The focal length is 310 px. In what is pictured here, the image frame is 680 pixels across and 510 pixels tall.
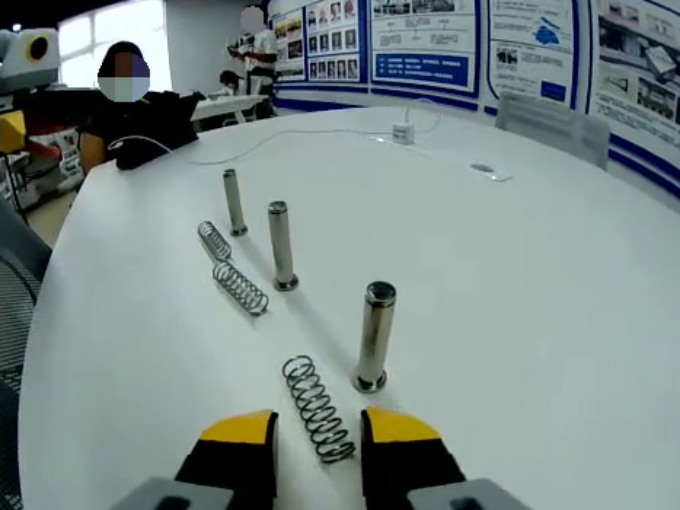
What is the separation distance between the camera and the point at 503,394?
12.9 cm

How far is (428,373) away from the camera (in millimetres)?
144

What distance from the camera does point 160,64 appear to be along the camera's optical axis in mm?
3252

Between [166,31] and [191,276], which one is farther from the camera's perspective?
[166,31]

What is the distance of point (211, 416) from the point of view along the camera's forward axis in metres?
0.12

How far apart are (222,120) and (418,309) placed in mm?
2499

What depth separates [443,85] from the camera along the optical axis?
83.48 inches

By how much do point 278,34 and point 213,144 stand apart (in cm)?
422.7

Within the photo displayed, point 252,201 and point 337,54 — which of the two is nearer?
point 252,201

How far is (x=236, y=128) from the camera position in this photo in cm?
75.8

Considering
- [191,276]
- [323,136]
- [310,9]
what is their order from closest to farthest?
[191,276] < [323,136] < [310,9]

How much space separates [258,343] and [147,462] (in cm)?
9.0

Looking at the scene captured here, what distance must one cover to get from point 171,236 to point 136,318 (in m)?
0.11

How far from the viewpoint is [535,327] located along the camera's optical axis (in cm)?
16.7

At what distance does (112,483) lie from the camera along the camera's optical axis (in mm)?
79

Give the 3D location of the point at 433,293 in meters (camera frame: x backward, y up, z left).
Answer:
(-0.197, -0.025, -0.062)

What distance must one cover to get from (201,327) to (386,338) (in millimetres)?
114

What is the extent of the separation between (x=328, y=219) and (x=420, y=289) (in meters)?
0.12

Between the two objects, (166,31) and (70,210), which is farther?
(166,31)

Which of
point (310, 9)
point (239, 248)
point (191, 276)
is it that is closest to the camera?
point (191, 276)

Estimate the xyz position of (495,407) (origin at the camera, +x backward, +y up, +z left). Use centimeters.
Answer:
(-12.4, -7.3, -7.8)

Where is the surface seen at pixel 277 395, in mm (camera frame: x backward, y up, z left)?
(-133, -67, 29)

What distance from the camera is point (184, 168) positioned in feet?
1.53
